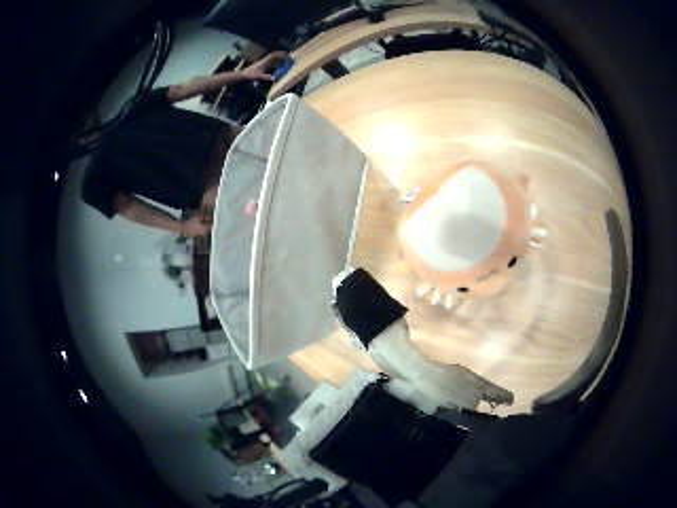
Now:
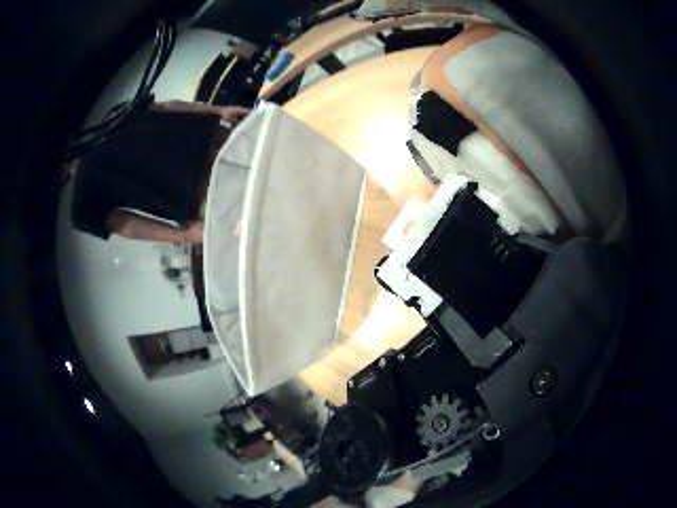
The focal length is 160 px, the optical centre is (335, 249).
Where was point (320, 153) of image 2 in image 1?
[329, 138]
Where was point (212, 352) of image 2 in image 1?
[211, 352]
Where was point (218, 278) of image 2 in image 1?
[225, 260]
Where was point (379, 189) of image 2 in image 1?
[380, 175]
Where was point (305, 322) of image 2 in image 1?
[310, 293]
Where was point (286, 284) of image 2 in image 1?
[295, 247]
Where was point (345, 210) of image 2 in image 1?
[349, 191]
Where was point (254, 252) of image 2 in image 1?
[271, 210]
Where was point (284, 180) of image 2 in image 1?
[299, 155]
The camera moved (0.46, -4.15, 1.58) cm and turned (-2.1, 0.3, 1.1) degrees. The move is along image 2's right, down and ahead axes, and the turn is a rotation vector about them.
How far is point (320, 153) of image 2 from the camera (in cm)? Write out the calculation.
In image 1: (329, 138)
Lens distortion: too large to triangulate
Estimated depth ≈ 14.7 cm
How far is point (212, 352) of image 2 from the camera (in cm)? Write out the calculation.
In image 1: (211, 352)
Lens distortion: too large to triangulate
Estimated depth ≈ 211.8 cm
